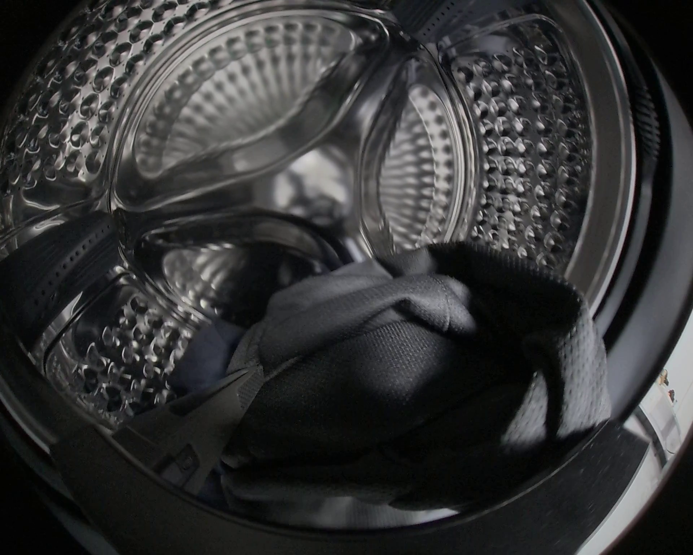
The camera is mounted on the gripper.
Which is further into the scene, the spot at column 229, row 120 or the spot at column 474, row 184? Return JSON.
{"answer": "spot at column 474, row 184"}
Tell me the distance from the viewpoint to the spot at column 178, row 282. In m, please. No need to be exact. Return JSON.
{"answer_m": 0.20}
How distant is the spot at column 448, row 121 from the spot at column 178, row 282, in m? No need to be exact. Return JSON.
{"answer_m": 0.45}
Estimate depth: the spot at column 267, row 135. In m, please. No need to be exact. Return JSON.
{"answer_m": 0.14}
